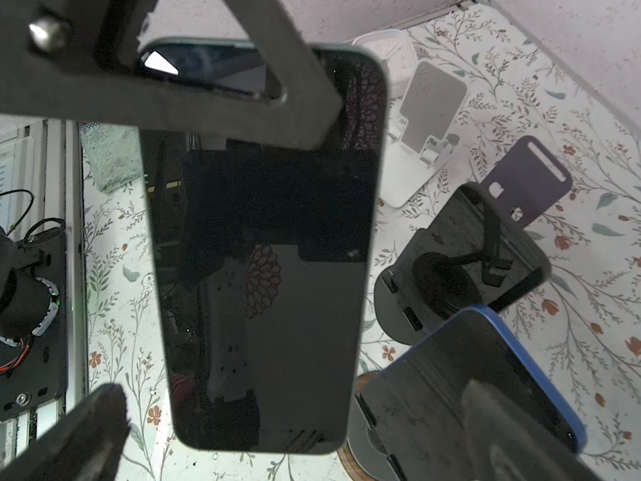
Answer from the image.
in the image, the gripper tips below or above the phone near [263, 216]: below
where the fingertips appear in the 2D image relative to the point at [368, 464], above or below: above
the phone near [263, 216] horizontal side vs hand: left
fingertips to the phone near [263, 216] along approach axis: 3 cm
